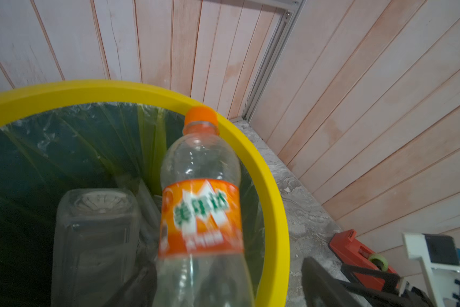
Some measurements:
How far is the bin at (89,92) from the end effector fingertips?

Around 21.1 centimetres.

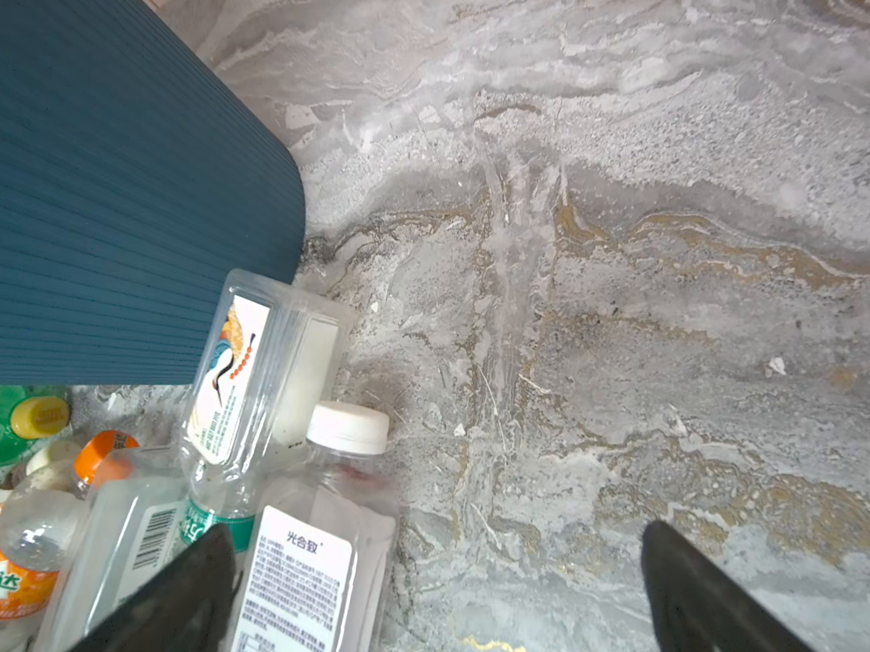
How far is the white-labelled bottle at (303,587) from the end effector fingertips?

Around 13.0 centimetres.

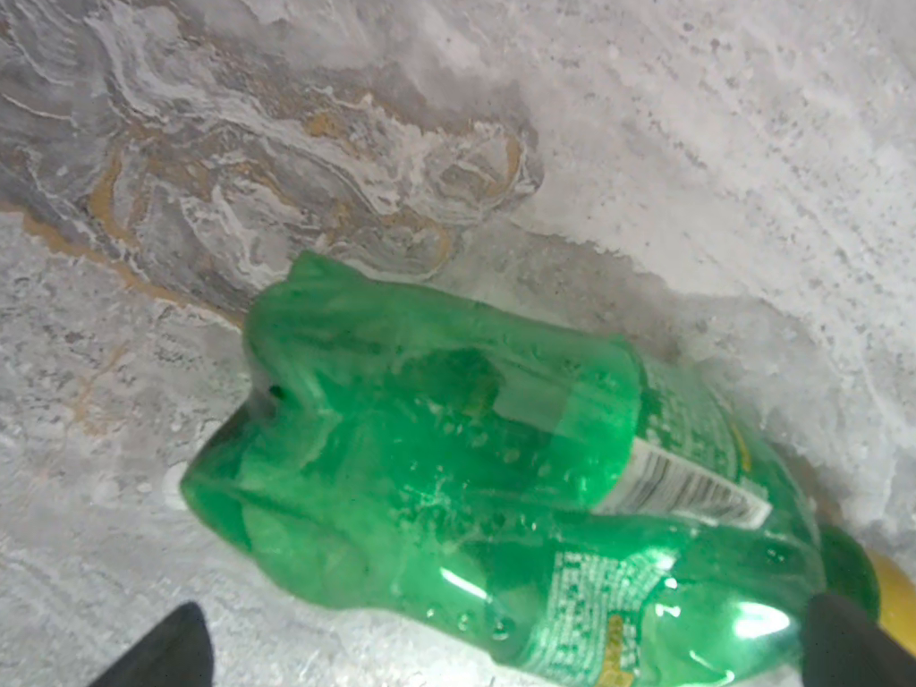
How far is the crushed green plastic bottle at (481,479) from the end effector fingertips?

Around 2.3 centimetres.

